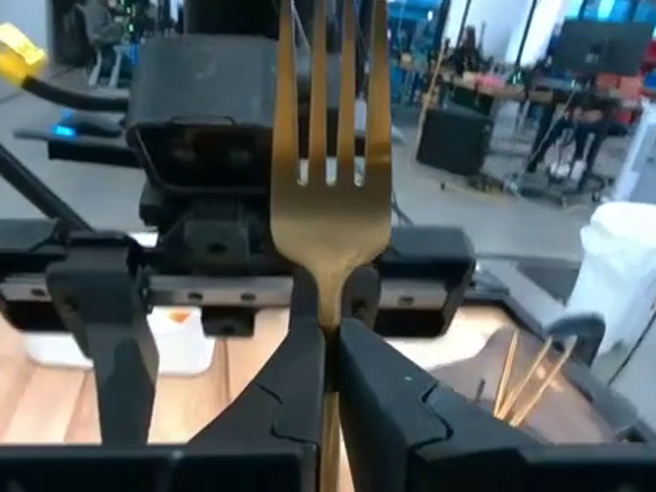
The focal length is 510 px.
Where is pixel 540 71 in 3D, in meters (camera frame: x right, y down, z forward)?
(1.769, -1.459, 4.382)

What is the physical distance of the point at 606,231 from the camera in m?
2.132

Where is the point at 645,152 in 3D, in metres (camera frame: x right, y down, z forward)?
(2.671, -0.786, 4.481)

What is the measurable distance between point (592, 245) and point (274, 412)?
2408 millimetres

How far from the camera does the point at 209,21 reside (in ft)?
0.632

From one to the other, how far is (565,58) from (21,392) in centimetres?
464.3

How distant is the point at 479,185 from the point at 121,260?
14.813 feet

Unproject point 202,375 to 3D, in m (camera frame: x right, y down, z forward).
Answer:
(-0.124, 0.127, 0.490)

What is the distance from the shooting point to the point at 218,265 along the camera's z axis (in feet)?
0.623

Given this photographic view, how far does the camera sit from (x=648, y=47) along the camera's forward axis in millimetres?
3875

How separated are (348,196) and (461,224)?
11.487ft

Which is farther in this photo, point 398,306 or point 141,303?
point 398,306

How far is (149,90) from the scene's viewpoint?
149mm

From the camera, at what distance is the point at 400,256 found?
0.185m

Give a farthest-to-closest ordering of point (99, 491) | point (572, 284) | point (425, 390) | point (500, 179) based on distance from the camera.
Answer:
point (500, 179), point (572, 284), point (425, 390), point (99, 491)

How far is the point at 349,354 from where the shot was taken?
0.090 meters

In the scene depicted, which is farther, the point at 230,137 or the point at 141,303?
the point at 141,303

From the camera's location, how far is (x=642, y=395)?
203.6 cm

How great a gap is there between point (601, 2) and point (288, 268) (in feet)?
19.146

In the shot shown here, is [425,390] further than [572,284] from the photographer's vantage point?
No

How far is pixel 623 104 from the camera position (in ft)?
14.156

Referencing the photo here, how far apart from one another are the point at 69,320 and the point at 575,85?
15.388 feet

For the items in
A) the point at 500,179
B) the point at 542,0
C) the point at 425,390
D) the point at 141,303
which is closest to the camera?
the point at 425,390
